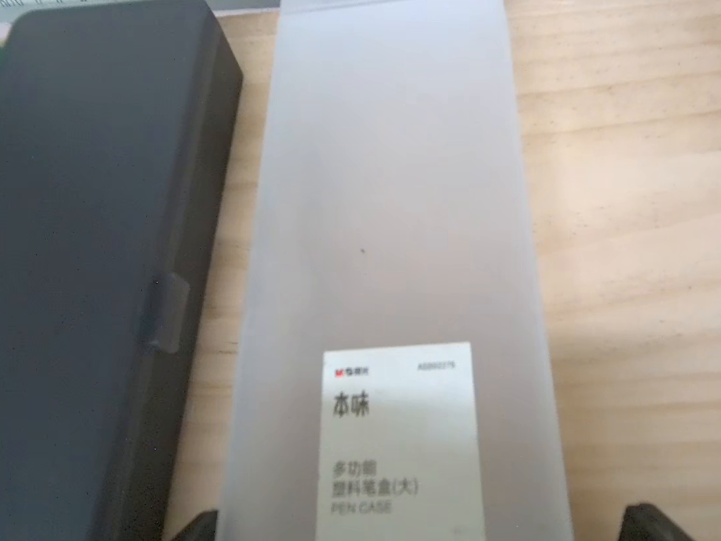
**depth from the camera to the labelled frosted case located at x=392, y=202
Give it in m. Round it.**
0.11 m.

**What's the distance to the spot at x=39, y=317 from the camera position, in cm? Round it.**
12 cm.

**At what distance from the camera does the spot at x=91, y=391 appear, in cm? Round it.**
11 cm.

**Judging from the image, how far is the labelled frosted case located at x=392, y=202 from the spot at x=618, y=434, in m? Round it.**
0.08 m.

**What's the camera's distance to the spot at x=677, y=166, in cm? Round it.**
12 cm.

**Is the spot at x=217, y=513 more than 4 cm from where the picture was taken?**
Yes.

